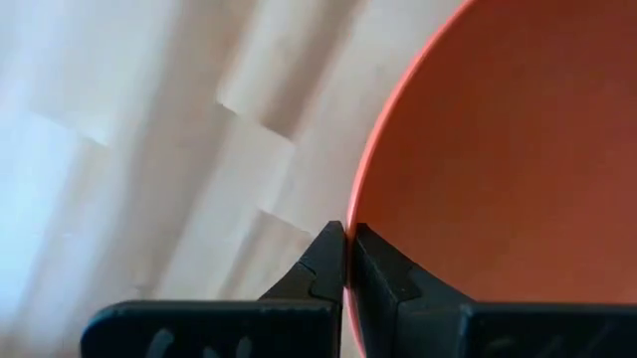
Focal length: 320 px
1. Can you tell how far point (x=44, y=282) is from the camera? Answer in a sentence.
The camera is 7.0 inches from point (x=44, y=282).
2. which is nearer, point (x=178, y=240) or point (x=338, y=268)
Tell me briefly.
point (x=338, y=268)
3. Depth to point (x=370, y=280), please. Tell me briefly.
3.0 inches from the camera.
4. Report the point-to-point distance between point (x=175, y=175) and point (x=370, y=280). Tell me briefly.
Estimated: 5.2 inches.
5. How far away does point (x=57, y=213) sit from the point where this was shot? Tell me briefly.
About 6.9 inches from the camera.
6. what depth is point (x=175, y=175) at
Answer in a sentence.
The camera is 6.7 inches from point (x=175, y=175).
